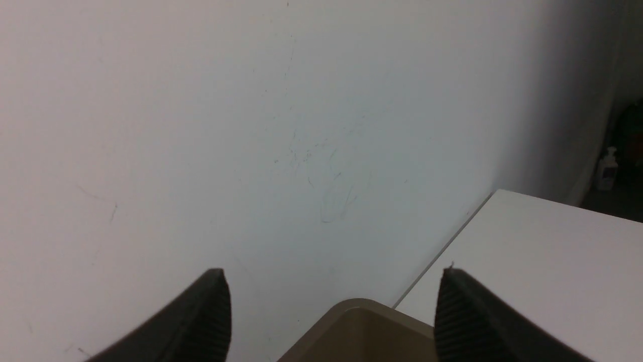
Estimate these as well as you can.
[request] What's the camera depth reading for the surface at (x=261, y=162)? Use cm. Roughly is fine.
[reply] roughly 33 centimetres
[request] Check which of the surface at (x=120, y=227) and the surface at (x=432, y=193) is farther from the camera.
[reply] the surface at (x=432, y=193)
[request] Tell me if the surface at (x=83, y=84) is nearer to the camera than 10 centimetres.
[reply] no
[request] For the log: distance between the surface at (x=432, y=193) and the surface at (x=628, y=53)? Use cm. Roughly is fine.
[reply] roughly 125 centimetres
[request] So how much further back is the surface at (x=595, y=305) than the surface at (x=298, y=180), then? Use cm. Roughly is fine.
[reply] roughly 23 centimetres
